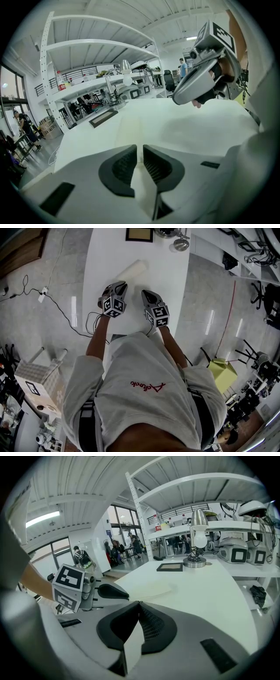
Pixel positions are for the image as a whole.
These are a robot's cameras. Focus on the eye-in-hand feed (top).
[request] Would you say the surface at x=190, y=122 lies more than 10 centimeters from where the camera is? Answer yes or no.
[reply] yes
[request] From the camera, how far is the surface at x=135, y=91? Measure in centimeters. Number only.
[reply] 105.8
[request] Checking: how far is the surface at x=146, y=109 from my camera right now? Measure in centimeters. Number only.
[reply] 30.6
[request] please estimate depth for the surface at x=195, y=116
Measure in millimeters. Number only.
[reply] 160
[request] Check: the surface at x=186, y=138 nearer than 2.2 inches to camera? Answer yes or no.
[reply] no
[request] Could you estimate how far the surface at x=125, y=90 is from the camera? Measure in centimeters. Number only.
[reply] 96.3
